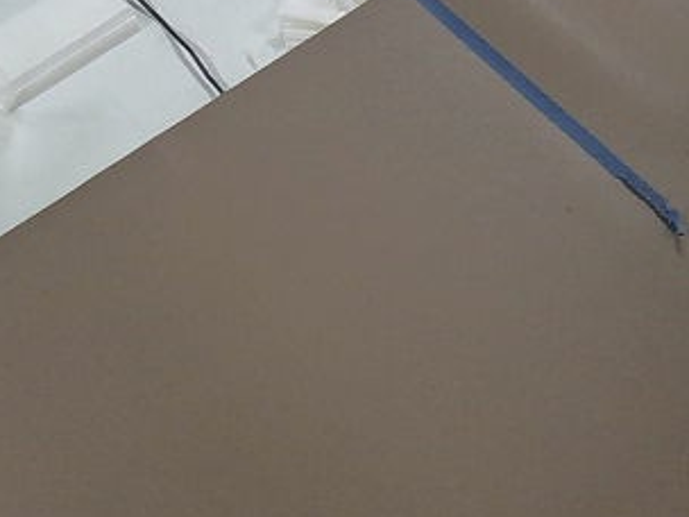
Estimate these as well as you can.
The distance from the camera to the spot at pixel [540, 223] is 57 cm.
Looking through the camera, the spot at pixel [334, 132] is about 62 cm away.
Weighing the spot at pixel [164, 450] against the spot at pixel [384, 51] for camera distance, the nearer is the spot at pixel [164, 450].
The distance from the spot at pixel [540, 223] to the spot at pixel [384, 51] is 15 cm.
